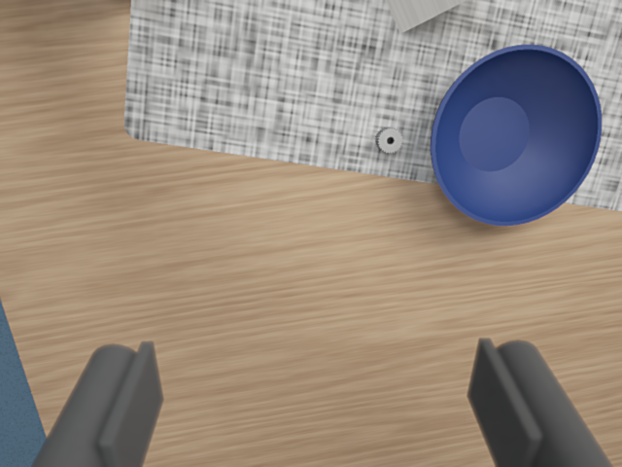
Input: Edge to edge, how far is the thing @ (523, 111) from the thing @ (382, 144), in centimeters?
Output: 3.1 cm
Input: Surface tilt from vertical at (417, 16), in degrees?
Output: 36 degrees
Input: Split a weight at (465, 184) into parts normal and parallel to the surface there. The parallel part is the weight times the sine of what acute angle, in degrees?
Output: 41 degrees
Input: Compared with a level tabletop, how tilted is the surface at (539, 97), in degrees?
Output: 38 degrees
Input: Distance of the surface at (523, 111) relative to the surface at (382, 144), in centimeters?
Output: 16.0 cm
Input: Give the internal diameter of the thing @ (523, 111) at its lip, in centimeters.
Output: 16.8 cm
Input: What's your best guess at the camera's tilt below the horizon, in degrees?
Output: 72 degrees
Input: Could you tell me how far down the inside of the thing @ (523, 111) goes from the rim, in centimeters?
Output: 4.9 cm
